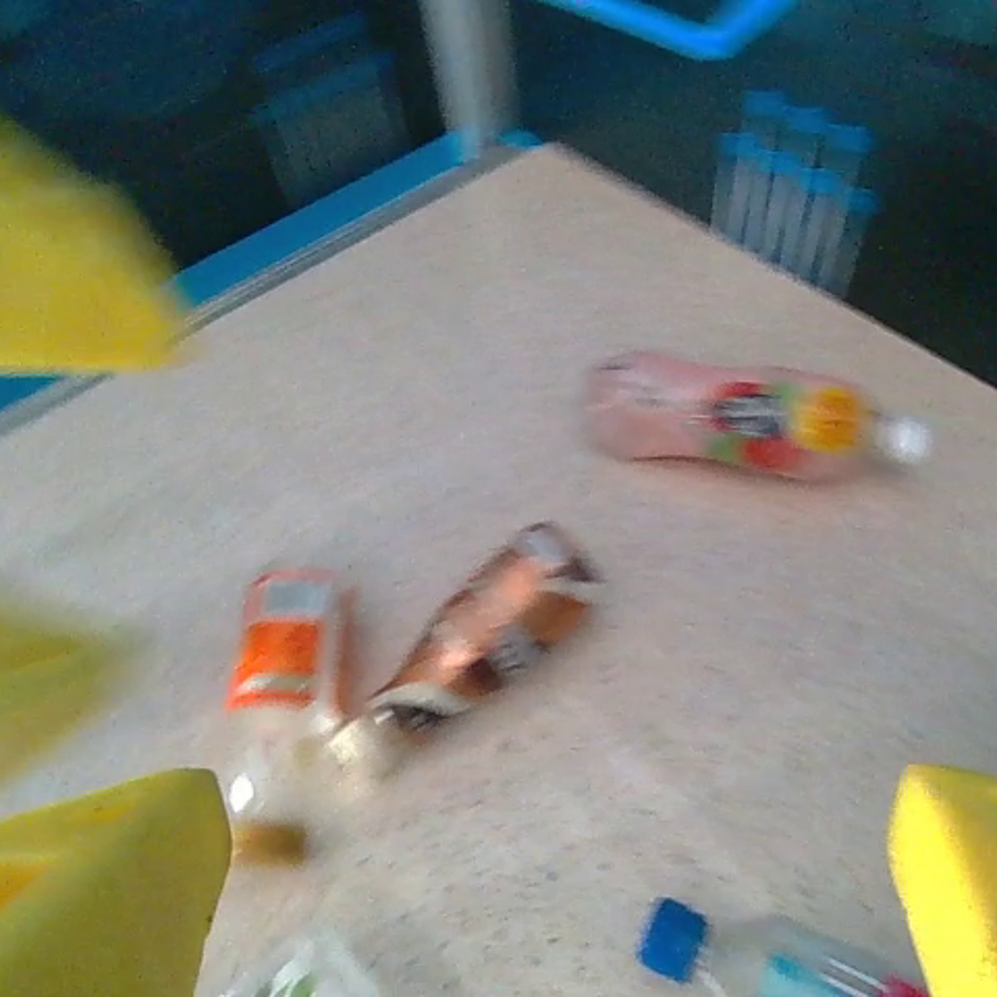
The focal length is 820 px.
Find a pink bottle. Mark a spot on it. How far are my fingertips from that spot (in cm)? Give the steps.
Where the fingertips would meet: pixel (557, 808), depth ≈ 9.3 cm
Pink bottle: pixel (794, 424), depth ≈ 49.4 cm
Ahead = object depth − fingertip depth = 49.4 − 9.3 = 40.1 cm
Right of the fingertips ≈ 15.0 cm
Down from the fingertips ≈ -8.4 cm
Distance = √(ahead² + right² + down²) = √(40.1² + 15.0² + (-8.4)²) = 43.6 cm
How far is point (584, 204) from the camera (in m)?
0.743
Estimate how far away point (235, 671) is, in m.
0.429
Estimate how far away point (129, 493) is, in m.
0.579
